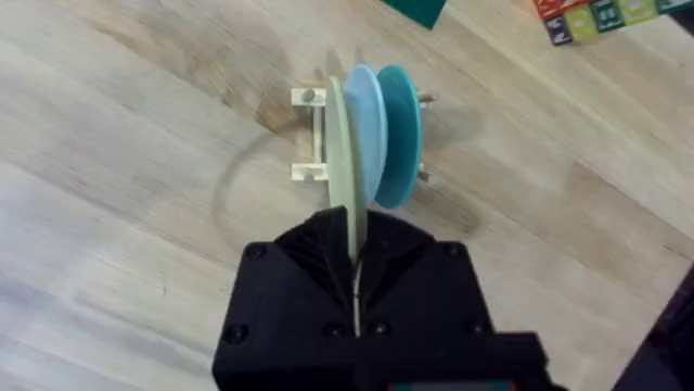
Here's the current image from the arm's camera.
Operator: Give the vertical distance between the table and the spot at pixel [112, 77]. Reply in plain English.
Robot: Its height is 0.000 m.
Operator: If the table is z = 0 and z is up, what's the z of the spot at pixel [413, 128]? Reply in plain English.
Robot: It's 0.118 m up.
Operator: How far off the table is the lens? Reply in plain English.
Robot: It's 0.380 m up.
